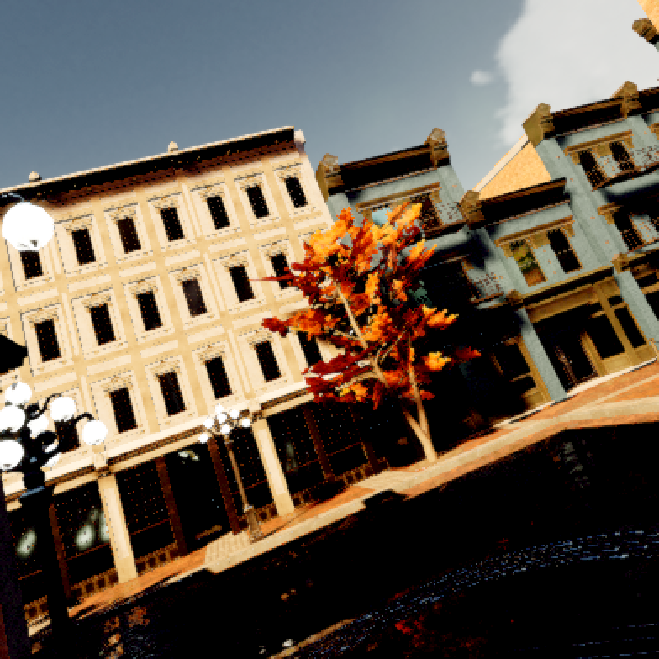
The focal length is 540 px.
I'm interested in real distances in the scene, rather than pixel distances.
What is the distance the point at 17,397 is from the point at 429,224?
18.2 m

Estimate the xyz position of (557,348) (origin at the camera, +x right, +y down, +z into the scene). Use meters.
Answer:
(9.04, 0.60, 22.11)

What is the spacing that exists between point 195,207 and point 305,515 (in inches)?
451

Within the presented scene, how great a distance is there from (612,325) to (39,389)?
21006mm

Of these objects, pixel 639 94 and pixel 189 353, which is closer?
pixel 189 353

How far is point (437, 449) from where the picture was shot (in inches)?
751

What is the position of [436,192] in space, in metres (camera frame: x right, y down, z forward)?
(4.35, -5.69, 21.55)

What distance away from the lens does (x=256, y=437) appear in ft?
60.9

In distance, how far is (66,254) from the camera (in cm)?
1876

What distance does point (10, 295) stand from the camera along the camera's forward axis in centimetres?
1793

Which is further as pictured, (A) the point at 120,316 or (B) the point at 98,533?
(A) the point at 120,316

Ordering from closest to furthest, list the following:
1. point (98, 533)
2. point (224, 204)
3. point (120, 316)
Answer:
point (98, 533) < point (120, 316) < point (224, 204)

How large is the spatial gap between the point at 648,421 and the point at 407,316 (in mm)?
7035

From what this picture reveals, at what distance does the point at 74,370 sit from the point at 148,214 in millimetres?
6061

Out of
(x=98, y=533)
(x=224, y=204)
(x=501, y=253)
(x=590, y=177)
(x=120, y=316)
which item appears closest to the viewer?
(x=98, y=533)

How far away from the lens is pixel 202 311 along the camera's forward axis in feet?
63.3

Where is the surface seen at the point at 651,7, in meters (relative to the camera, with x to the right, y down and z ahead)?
(9.64, -9.66, 15.15)

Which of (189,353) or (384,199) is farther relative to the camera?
(384,199)

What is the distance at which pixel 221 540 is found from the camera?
17927mm

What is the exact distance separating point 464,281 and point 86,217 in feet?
47.8

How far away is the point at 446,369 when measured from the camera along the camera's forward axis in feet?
59.7

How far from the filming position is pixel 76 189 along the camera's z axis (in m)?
19.0

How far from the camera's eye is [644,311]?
21.9m
